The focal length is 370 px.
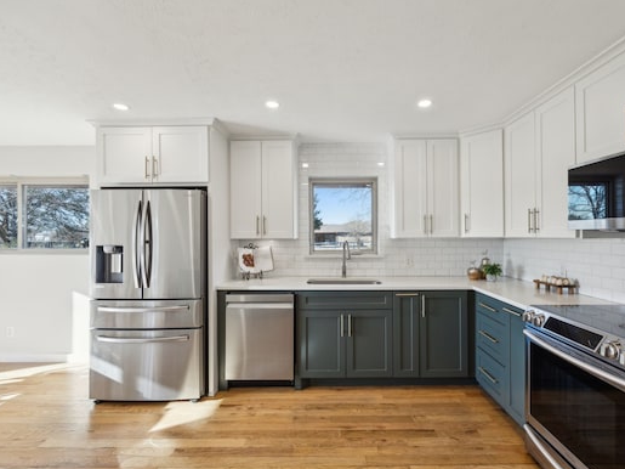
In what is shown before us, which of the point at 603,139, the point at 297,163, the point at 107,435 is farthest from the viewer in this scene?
the point at 297,163

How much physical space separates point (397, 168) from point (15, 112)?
3260mm

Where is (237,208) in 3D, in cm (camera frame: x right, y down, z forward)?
(-73, -26, 366)

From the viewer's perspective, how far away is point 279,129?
344cm

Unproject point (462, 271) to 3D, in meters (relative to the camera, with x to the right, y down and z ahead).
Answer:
(1.60, 0.39, 3.77)

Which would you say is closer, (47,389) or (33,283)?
(47,389)

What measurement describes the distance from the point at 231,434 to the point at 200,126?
2.42 meters

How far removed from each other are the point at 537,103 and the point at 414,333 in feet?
6.78

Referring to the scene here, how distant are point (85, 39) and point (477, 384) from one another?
3752 millimetres

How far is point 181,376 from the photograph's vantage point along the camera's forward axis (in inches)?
122

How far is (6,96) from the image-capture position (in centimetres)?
279

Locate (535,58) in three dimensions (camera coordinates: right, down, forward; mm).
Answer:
(1285, -1008, 2026)

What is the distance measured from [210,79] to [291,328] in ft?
6.72

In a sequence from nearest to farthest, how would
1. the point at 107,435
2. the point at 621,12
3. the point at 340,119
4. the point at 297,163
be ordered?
the point at 621,12 → the point at 107,435 → the point at 340,119 → the point at 297,163

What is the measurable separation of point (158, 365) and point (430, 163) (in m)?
3.02

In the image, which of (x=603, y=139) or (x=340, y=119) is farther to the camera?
(x=340, y=119)

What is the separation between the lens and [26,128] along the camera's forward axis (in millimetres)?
3550

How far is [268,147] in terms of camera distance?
365 centimetres

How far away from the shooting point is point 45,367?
3992mm

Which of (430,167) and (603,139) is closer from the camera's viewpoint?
(603,139)

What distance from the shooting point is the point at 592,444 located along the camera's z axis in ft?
5.17

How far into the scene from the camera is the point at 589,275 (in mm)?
2509

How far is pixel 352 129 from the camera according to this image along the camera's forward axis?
11.2 ft
